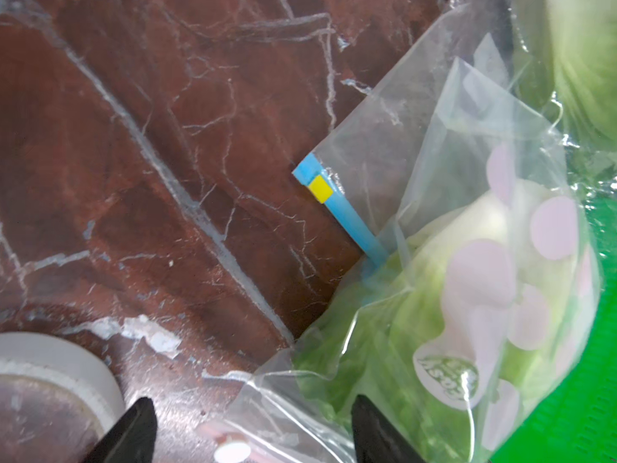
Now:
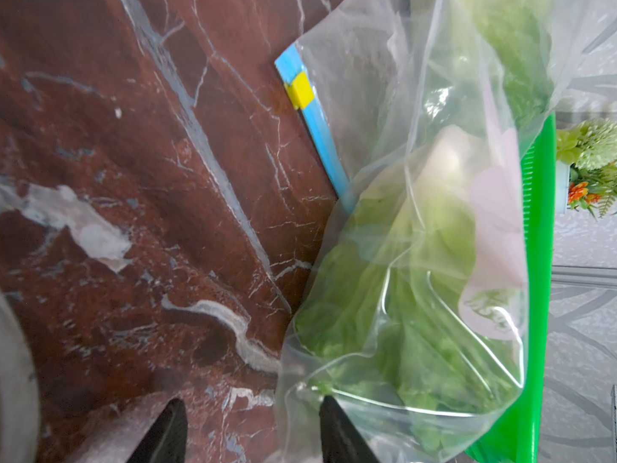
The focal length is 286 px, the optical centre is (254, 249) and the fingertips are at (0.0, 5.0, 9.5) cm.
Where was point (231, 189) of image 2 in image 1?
[256, 289]
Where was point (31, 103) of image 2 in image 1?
[123, 275]
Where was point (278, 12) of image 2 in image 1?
[304, 129]
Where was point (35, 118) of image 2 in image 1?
[125, 282]
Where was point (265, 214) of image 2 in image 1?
[289, 301]
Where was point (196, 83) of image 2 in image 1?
[226, 222]
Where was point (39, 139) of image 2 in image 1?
[128, 293]
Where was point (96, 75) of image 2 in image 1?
[157, 245]
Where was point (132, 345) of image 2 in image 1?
[183, 400]
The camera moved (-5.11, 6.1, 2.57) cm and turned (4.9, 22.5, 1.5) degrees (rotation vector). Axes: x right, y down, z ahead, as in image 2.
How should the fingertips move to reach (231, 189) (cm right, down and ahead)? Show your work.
Same point in image 1: (256, 289)
Lens distortion: small
Corrected for the turn = (256, 289) rotated by (-4.9, -22.5, -1.5) degrees = (138, 320)
Disparity in y = 320 - 189 = 131 px
Pixels from centre = 320 - 249 = 71 px
Depth = (focal length × move down - pixels from centre × move ahead) / disparity = (286 × 6.1 - 71 × 2.57) / 131 = (1744.6 - 182.47) / 131 = 1562.13 / 131 = 11.9 cm
Right of the camera ≈ -1.0 cm
Down from the camera ≈ -2.3 cm
From the fingertips = (right, down, depth) - fingertips = (-1.0, -2.3, 11.9) - (0.0, 5.0, 9.5) = (-1.0, -7.3, 2.4) cm
Between the fingers? no
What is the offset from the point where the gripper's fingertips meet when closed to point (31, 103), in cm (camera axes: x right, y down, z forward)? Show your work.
Same point in image 1: (123, 275)
Lens distortion: small
Corrected for the turn = (123, 275) rotated by (-4.9, -22.5, -1.5) degrees = (-56, 320)
Disparity in y = 320 - 103 = 217 px
Pixels from centre = 320 - 249 = 71 px
Depth = (focal length × move down - pixels from centre × move ahead) / disparity = (286 × 6.1 - 71 × 2.57) / 217 = (1744.6 - 182.47) / 217 = 1562.13 / 217 = 7.2 cm
Right of the camera ≈ -5.6 cm
Down from the camera ≈ -3.4 cm
From the fingertips = (right, down, depth) - fingertips = (-5.6, -3.4, 7.2) - (0.0, 5.0, 9.5) = (-5.6, -8.4, -2.3) cm
Between the fingers? no
